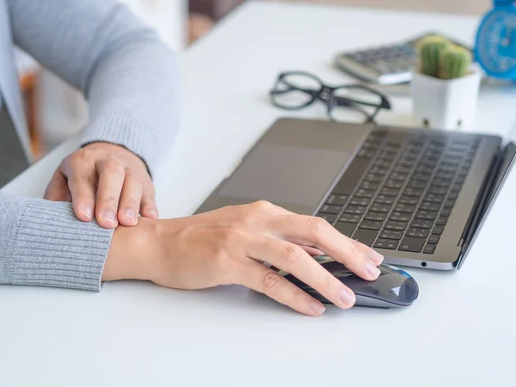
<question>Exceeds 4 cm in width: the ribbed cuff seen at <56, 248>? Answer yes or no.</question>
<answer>yes</answer>
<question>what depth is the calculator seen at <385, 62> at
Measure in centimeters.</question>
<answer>I'd estimate 142 cm.</answer>
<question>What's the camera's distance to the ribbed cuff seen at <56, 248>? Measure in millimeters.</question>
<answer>Close to 969 mm.</answer>
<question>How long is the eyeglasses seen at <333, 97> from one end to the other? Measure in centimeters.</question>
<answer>Estimated 14 cm.</answer>
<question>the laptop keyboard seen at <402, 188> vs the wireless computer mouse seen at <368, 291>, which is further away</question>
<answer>The laptop keyboard, it's more distant.</answer>
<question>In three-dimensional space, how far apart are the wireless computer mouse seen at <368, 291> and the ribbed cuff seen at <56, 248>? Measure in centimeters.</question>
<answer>I'd say 26 cm.</answer>
